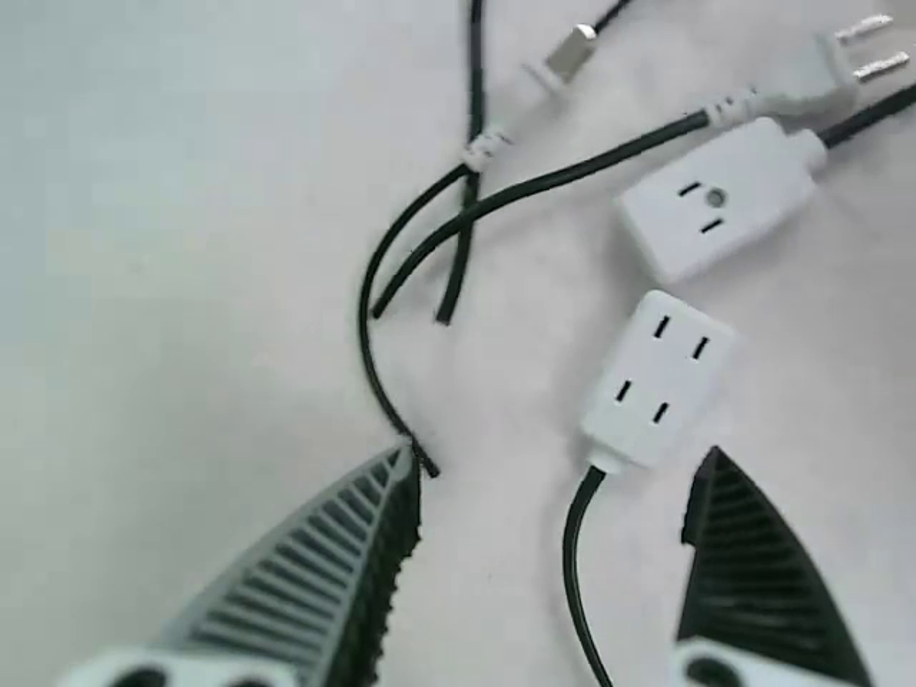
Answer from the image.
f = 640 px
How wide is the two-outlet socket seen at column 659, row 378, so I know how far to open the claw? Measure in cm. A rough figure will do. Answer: roughly 3 cm
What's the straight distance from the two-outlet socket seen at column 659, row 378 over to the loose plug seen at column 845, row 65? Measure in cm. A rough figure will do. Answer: roughly 10 cm
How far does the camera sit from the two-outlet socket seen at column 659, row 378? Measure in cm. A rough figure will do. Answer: roughly 19 cm
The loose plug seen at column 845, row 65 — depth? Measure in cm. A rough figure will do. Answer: roughly 18 cm
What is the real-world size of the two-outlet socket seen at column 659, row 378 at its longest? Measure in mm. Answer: roughly 49 mm
